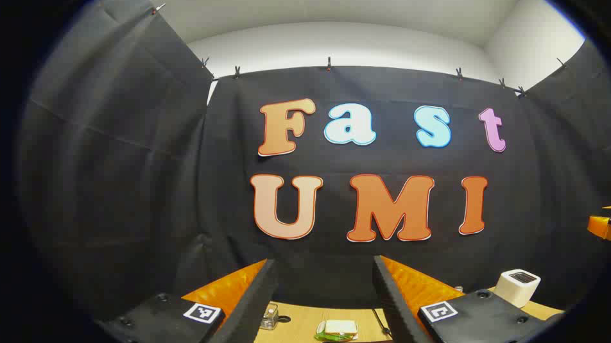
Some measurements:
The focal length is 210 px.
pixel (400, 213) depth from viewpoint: 70.6 cm.
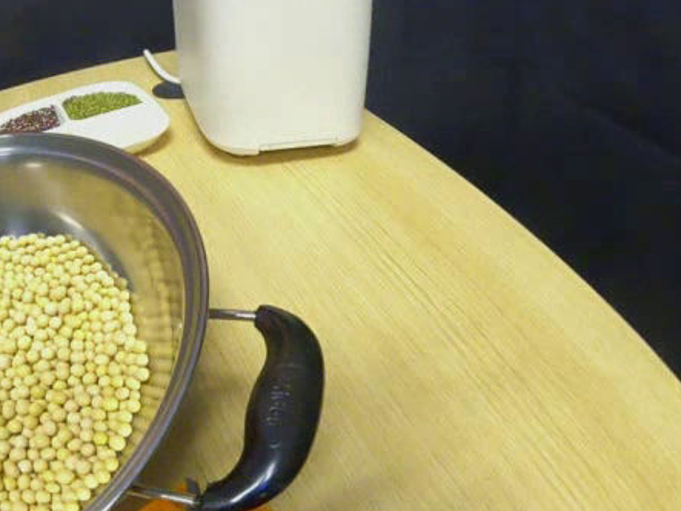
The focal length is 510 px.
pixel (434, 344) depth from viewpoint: 22.4 cm.
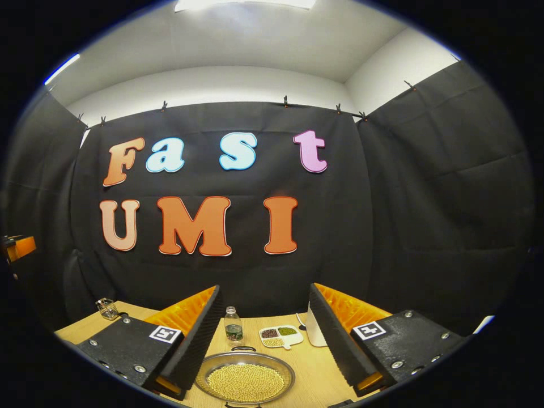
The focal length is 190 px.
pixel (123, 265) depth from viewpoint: 61.9 cm.
